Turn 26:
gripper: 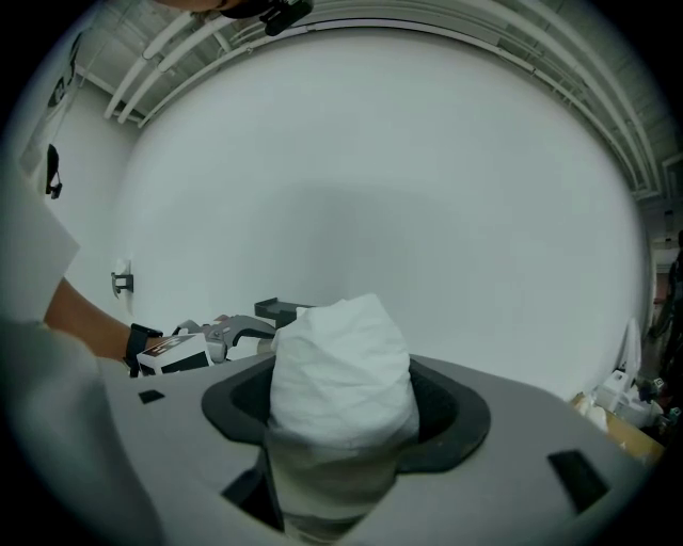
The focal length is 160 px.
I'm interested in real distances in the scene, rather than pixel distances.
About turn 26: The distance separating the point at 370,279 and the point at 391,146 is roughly 325mm.
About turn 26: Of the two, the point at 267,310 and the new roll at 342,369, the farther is the point at 267,310.
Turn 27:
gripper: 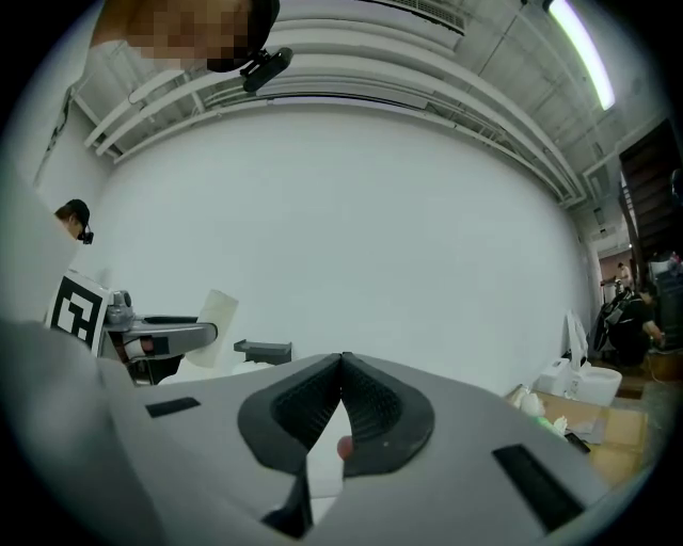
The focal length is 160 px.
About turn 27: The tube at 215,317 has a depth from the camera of 168mm.
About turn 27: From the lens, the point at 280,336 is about 518mm away.
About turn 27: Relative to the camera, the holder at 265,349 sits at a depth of 428mm.
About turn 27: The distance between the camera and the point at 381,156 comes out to 731mm.
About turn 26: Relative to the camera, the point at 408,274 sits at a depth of 330mm.
